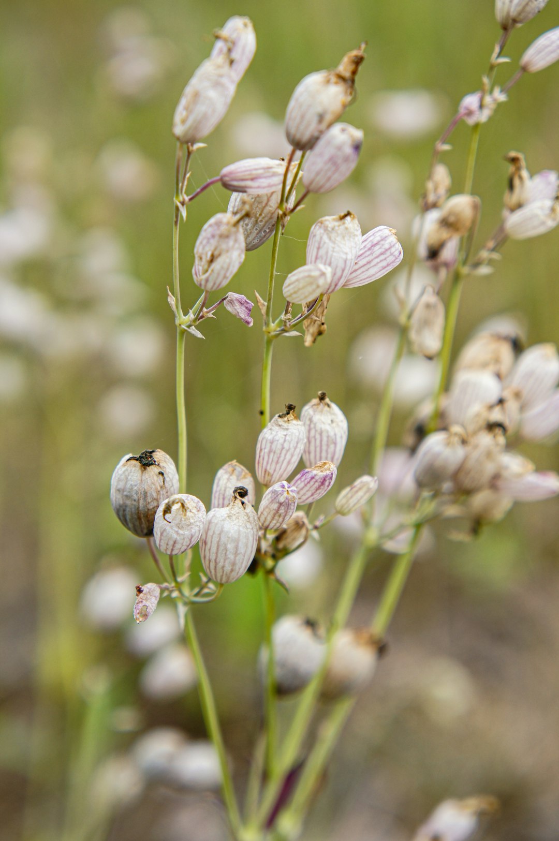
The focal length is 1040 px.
Q: Farther one, the spot at (456,455) or the seed pod near (320,101)?
A: The spot at (456,455).
Q: Farther one, the spot at (159,474) or the spot at (278,668)?
A: The spot at (278,668).
Q: Give me the range from the camera to the slender stem near (212,722).
A: About 19.7 centimetres.
Q: Say the depth of the spot at (458,445).
A: About 19.1 centimetres.
Q: If you stretched a string from the slender stem near (212,722) straight to the seed pod near (320,101), how long would it be?
A: About 11.4 centimetres.
Q: For the log: distance between the spot at (458,445) and the spot at (278,668)?
A: About 5.7 centimetres.
